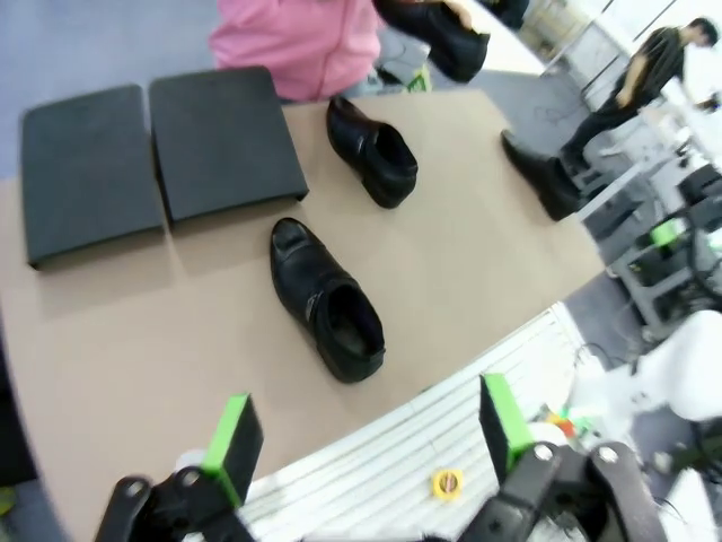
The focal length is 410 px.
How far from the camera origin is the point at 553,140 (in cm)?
283.8

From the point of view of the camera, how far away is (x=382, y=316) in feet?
2.124

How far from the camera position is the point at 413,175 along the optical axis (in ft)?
2.265

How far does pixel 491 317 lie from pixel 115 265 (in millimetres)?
633

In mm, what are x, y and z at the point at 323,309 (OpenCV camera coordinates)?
(-50, 42, 524)

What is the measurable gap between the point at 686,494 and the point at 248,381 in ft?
3.751

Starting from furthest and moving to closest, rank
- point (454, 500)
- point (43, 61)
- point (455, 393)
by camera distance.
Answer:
point (43, 61)
point (455, 393)
point (454, 500)

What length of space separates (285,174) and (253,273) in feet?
0.529

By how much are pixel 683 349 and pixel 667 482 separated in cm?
199.1

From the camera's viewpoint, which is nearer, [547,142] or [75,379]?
[75,379]

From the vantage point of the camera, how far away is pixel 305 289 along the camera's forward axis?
55.1 cm

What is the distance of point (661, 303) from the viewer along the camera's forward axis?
6.958ft

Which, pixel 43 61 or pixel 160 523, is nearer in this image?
pixel 160 523

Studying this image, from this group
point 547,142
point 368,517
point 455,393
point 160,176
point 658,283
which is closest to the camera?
point 160,176

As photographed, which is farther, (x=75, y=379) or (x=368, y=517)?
(x=368, y=517)

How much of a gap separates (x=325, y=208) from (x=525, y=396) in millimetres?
585

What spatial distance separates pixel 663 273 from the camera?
2195 millimetres

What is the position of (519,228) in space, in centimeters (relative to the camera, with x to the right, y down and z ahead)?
(34.5, -10.7, 85.3)

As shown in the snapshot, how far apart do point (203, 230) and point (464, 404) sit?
0.584 meters

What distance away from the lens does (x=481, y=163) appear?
90.3cm

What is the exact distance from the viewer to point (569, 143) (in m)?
2.651

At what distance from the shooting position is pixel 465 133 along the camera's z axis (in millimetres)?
934

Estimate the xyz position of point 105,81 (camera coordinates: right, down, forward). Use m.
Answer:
(-1.305, -0.994, 1.635)
